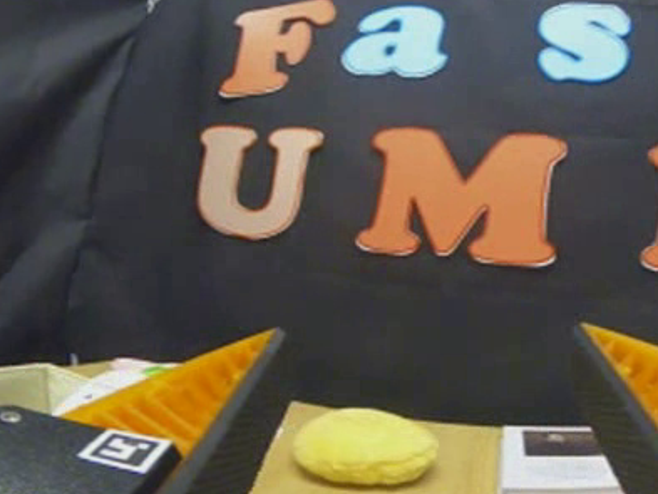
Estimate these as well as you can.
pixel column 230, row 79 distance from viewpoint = 108.9 centimetres
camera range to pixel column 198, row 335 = 107.7 centimetres
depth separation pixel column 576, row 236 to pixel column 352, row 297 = 13.5 centimetres
